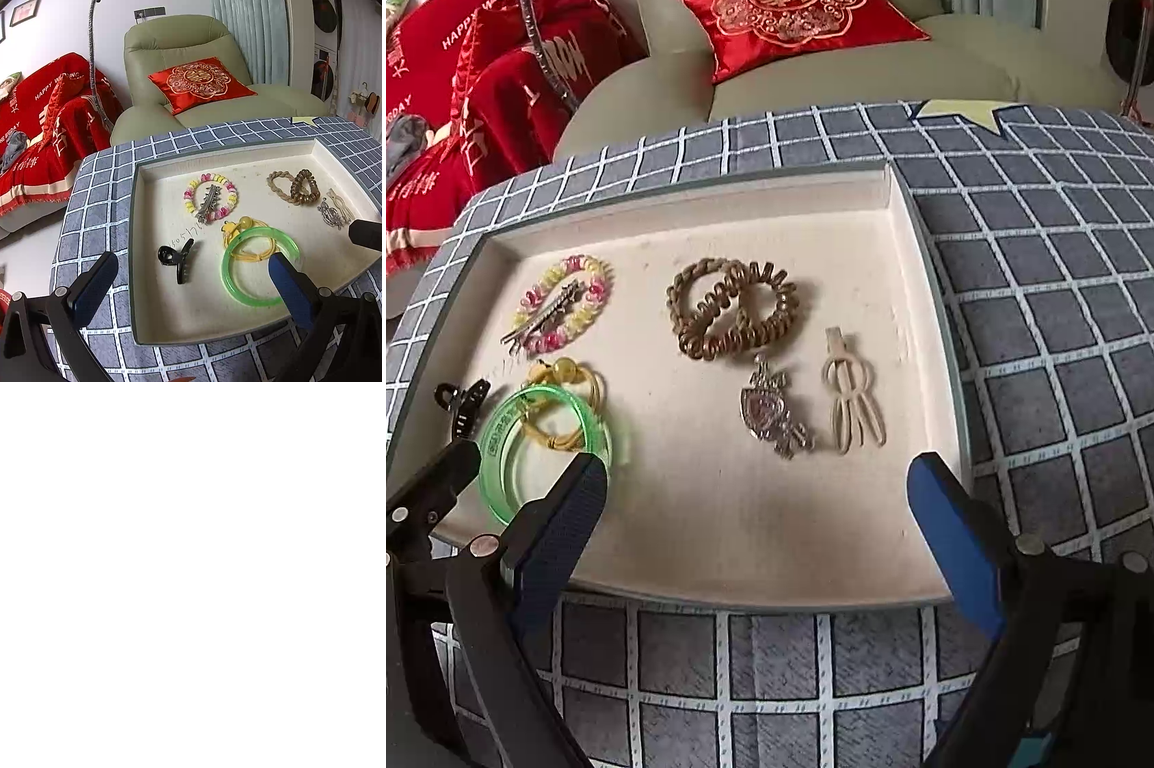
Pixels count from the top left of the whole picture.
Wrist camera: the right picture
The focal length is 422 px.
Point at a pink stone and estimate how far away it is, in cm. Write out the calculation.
Position in the image: (770, 413)
Edge pixels: (761, 389), (767, 429)
Size in pixels = √((767 − 761)² + (429 − 389)²) = 40 px
Real size ≈ 1.7 cm
Depth = focal length × real size / size in pixels = 422 × 1.7 / 40 = 17.9 cm
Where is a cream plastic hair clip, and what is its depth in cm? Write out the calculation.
Position in the image: (852, 402)
Edge pixels: (829, 393), (872, 384)
Size in pixels = √((872 − 829)² + (393 − 384)²) = 44 px
Real size ≈ 1.9 cm
Depth = focal length × real size / size in pixels = 422 × 1.9 / 44 = 18.2 cm
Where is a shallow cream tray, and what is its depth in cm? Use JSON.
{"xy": [931, 304], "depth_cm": 16.1}
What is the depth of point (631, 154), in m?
0.340
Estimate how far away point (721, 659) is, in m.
0.128
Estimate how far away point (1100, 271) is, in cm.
18.2
